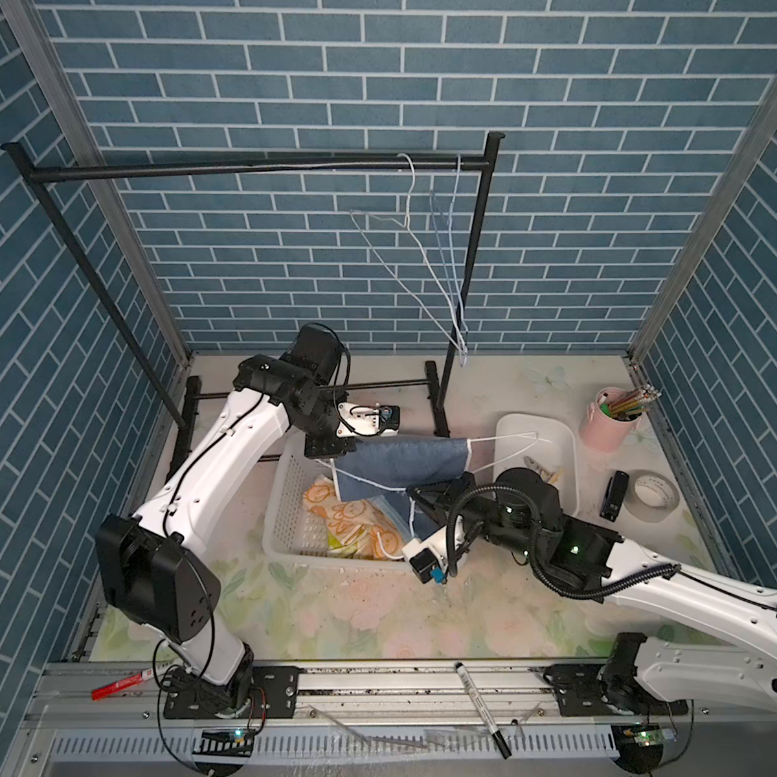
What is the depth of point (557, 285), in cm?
111.3
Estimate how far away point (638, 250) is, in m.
1.048
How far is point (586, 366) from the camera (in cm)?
122.3
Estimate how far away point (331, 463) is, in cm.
83.7
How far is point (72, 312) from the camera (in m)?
0.842
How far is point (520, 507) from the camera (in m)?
0.546
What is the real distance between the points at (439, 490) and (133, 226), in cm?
83.2
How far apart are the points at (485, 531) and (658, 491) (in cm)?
55.9
